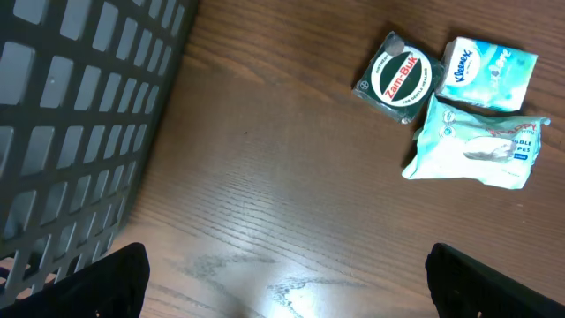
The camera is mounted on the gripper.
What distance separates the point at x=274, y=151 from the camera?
304 millimeters
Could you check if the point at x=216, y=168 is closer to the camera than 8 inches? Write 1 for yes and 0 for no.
0
